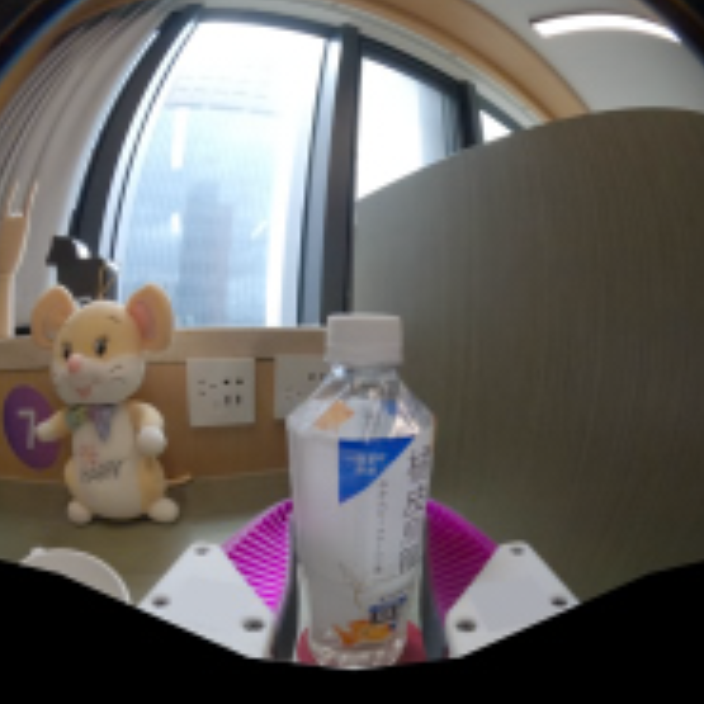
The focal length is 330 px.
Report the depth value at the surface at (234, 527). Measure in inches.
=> 11.8 inches
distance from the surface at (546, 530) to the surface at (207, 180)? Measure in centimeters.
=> 118.3 centimeters
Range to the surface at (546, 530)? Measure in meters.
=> 0.205 meters
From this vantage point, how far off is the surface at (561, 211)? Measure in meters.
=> 0.196 meters
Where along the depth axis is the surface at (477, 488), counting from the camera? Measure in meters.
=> 0.276 meters
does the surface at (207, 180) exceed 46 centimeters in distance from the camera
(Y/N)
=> Y
